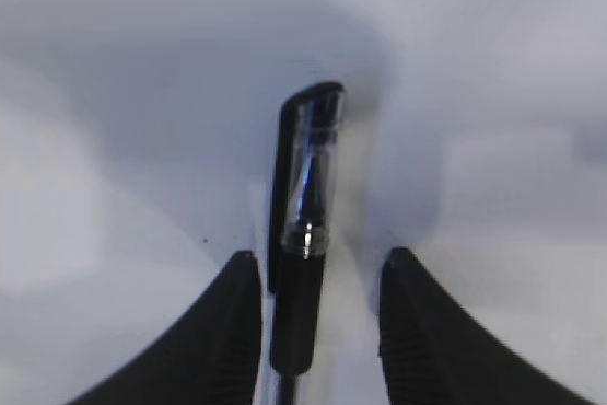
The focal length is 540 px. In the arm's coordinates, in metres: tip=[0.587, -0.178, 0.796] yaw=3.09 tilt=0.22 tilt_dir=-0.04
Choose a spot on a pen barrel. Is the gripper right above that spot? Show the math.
Pen barrel: at (296, 303)
Where the gripper would land: (316, 264)
Offset right in the image ≈ -0.002 m
Offset up in the image ≈ -0.002 m
Image right, in the arm's axes = (cos(yaw), sin(yaw)) = (cos(3.09), sin(3.09)) = (-0.999, 0.052)
Image up, in the arm's axes = (-sin(yaw), cos(yaw)) = (-0.052, -0.999)
Move = offset right × image right + offset up × image up = -0.002 × (-0.999, 0.052) + (-0.002) × (-0.052, -0.999) = (0.002, 0.002) m
Goal = tip + move = (0.587, -0.178) + (0.002, 0.002) = (0.589, -0.176) m
Length of the move = √(0.002² + 0.002²) = 0.003 m
Lined up (within 0.02 m)? 0.003 < 0.02, so yes
